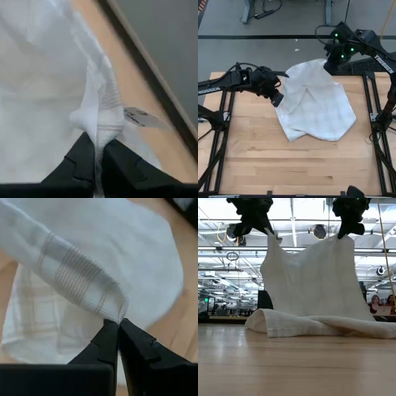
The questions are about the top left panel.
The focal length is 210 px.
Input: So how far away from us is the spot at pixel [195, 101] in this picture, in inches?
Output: approximately 50.7in
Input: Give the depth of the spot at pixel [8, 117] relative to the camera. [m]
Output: approximately 0.406m
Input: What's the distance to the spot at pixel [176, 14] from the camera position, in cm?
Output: approximately 141.7cm
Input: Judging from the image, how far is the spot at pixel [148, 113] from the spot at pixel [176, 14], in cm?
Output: approximately 123.0cm
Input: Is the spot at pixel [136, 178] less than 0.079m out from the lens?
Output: yes
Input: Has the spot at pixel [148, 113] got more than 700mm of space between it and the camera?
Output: no
